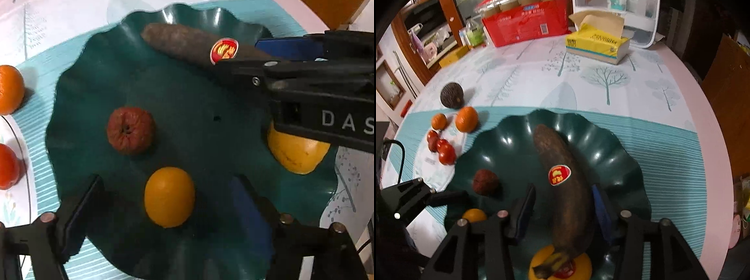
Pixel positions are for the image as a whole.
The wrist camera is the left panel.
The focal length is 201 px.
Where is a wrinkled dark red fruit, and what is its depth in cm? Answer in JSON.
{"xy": [130, 130], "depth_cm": 11.9}
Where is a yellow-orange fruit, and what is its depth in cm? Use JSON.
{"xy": [169, 197], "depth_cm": 9.6}
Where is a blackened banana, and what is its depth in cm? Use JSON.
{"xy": [192, 44], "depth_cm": 14.8}
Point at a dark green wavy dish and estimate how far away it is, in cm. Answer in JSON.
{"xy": [198, 87], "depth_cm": 16.4}
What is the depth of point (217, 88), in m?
0.164
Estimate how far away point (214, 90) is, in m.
0.163
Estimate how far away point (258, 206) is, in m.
0.075
